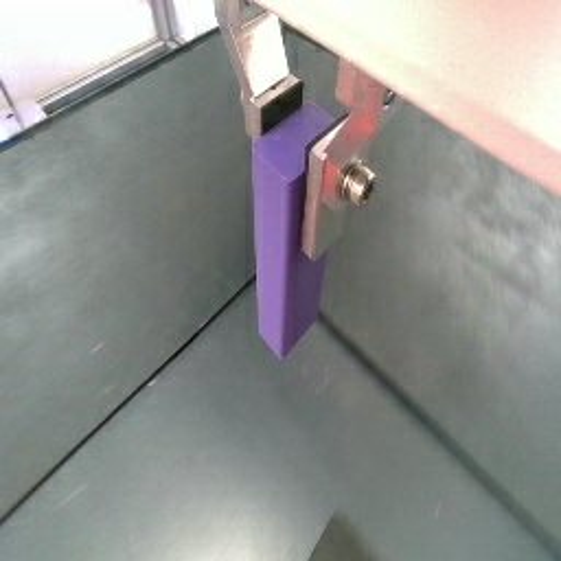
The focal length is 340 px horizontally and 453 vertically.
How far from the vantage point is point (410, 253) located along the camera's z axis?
0.346m

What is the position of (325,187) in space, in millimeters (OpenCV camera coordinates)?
(18, -26, 123)

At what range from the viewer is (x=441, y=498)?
0.308 metres

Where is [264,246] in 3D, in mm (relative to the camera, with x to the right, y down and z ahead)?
(-5, -13, 164)

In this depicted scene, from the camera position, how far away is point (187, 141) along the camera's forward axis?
0.385 m

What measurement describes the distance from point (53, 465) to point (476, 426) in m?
0.399

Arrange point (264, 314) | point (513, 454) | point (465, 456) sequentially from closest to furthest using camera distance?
point (264, 314) < point (513, 454) < point (465, 456)

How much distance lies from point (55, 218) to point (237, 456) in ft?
0.804

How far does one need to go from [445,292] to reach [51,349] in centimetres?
37.9

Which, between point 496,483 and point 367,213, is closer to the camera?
point 496,483

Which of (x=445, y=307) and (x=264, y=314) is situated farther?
(x=445, y=307)

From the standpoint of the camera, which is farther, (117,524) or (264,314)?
(117,524)

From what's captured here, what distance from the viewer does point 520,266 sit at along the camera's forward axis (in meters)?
0.297

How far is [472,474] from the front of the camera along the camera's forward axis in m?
0.317

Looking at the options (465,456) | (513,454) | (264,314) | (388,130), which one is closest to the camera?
(264,314)

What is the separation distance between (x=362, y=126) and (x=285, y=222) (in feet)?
0.149

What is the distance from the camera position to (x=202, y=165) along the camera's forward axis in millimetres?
395

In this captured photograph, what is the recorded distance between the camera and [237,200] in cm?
41.9

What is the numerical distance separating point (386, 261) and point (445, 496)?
0.570 feet

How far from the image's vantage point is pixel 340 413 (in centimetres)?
35.0

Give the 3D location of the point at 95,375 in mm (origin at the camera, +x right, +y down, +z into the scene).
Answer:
(-180, 70, 343)

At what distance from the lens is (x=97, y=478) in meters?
0.328

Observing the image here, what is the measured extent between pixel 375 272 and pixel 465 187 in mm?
103
